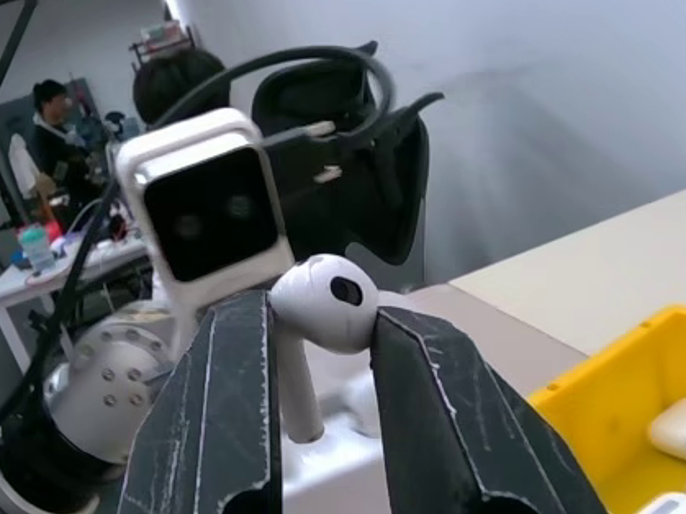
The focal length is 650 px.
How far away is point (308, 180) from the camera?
0.23 metres

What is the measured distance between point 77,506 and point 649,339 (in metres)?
0.34

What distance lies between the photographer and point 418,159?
1024mm

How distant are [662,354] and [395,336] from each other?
0.37m

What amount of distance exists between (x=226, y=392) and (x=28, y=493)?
0.28 m

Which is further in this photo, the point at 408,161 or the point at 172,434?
the point at 408,161

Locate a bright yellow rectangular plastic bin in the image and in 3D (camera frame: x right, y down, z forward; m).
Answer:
(680, 421), at (0.198, 0.098, 0.397)

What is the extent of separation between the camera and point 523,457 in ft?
0.22

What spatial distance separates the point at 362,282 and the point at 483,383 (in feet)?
0.11

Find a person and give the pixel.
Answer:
(61, 123)

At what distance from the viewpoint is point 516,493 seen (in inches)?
2.45

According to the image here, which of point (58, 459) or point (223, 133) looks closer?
point (223, 133)

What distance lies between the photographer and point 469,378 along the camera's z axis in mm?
74

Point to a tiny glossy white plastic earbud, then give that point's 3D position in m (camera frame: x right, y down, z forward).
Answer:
(315, 320), at (-0.004, 0.010, 0.098)

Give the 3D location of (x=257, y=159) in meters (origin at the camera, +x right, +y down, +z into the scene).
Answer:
(-0.027, -0.031, 0.204)

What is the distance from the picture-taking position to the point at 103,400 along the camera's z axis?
0.27 meters

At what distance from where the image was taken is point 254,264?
0.710 ft

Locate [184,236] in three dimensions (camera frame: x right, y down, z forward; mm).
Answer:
(-50, -6, 199)

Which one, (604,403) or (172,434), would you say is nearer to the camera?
(172,434)

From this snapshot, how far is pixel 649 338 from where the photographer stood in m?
0.40
